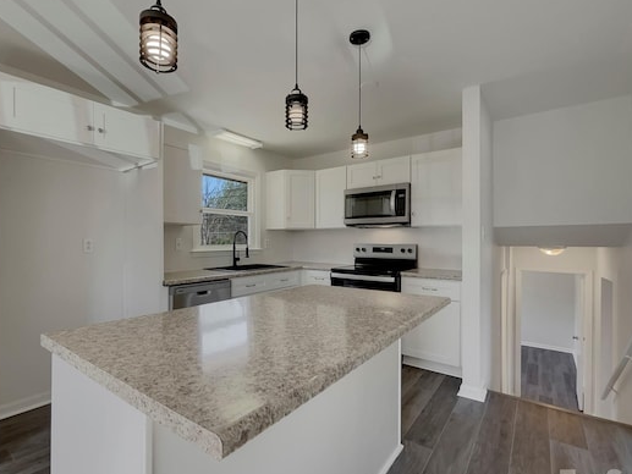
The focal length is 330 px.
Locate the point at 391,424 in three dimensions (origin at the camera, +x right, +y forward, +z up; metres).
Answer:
(0.42, 1.87, -1.06)

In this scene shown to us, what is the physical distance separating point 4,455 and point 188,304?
1.39 metres

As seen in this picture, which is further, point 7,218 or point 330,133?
point 330,133

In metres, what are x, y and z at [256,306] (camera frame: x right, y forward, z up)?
(-0.28, 1.49, -0.32)

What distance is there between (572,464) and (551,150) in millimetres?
2617

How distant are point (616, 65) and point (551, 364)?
5758 millimetres

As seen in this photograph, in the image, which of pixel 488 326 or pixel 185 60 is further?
pixel 488 326

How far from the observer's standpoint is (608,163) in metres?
3.09

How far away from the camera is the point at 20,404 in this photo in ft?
7.37

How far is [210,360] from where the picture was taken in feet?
2.61

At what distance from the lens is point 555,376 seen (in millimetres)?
6157

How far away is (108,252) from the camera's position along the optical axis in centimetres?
275

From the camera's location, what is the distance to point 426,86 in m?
2.73

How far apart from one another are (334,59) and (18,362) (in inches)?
121

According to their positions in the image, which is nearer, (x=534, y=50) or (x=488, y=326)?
(x=534, y=50)

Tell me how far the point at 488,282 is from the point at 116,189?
3.40m

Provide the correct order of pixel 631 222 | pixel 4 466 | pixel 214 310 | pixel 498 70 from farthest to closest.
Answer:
pixel 631 222 > pixel 498 70 > pixel 4 466 > pixel 214 310

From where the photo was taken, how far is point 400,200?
3.56 metres

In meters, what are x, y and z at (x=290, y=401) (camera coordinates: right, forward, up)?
(-0.05, 0.62, -0.31)

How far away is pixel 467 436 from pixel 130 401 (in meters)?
2.25

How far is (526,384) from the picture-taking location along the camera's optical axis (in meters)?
6.03

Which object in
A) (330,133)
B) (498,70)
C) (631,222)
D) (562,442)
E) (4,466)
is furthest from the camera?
(330,133)

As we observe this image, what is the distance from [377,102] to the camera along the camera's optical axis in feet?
9.80
